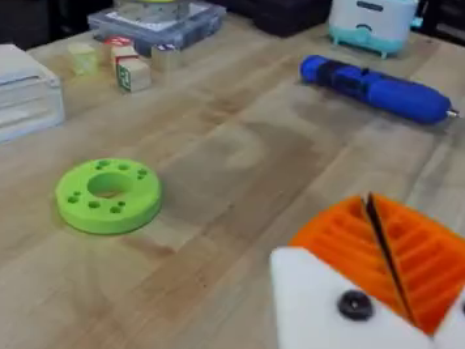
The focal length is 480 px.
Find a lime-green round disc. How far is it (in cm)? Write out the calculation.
Position in the image: (109, 191)
Opposite edges: (56, 196), (161, 196)
Size in pixels = 161 - 56 = 105 px
Physical size ≈ 8.6 cm
Depth = focal length * physical size / size in pixels = 480 * 8.6 / 105 = 39.3 cm
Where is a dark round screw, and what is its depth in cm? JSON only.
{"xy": [355, 307], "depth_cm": 11.0}
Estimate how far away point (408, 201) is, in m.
0.479
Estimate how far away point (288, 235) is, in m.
0.418
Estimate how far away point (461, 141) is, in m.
0.592
